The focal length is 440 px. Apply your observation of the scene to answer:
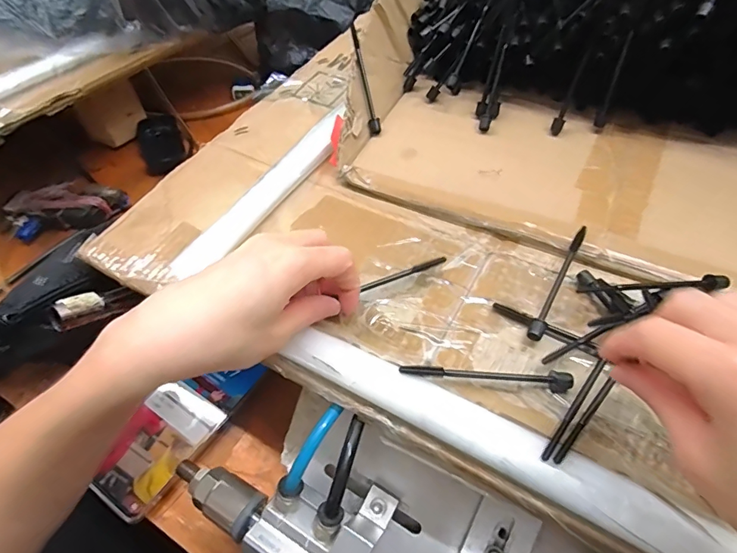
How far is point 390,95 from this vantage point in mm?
429

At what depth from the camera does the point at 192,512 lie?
1.143 ft

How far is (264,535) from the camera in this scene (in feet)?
0.821

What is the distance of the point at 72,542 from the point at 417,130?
1.645 ft

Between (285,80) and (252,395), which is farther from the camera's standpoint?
(285,80)

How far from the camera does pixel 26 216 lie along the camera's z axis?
1.715ft

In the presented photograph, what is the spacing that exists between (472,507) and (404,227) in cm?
20.3

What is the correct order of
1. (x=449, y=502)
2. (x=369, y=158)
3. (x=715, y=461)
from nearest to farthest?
(x=715, y=461) → (x=449, y=502) → (x=369, y=158)

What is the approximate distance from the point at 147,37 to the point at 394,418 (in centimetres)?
54.6

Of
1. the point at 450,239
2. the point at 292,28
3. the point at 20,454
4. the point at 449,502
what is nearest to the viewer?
the point at 20,454

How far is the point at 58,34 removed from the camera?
0.463 meters

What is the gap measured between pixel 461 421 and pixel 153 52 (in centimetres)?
57.0

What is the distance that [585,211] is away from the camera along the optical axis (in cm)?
32.8

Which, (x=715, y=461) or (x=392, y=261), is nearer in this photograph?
(x=715, y=461)

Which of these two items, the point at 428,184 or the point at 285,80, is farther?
the point at 285,80

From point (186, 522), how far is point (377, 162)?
1.076ft

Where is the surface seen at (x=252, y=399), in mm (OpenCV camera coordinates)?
(-104, 110, 394)

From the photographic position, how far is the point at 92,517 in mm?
427

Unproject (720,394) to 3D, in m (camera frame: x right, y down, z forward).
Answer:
(0.119, 0.040, 0.149)

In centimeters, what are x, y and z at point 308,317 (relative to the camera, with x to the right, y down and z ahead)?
(-3.6, 2.5, 26.3)

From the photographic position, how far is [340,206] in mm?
363

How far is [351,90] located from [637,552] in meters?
0.377

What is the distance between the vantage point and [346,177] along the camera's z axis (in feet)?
1.224
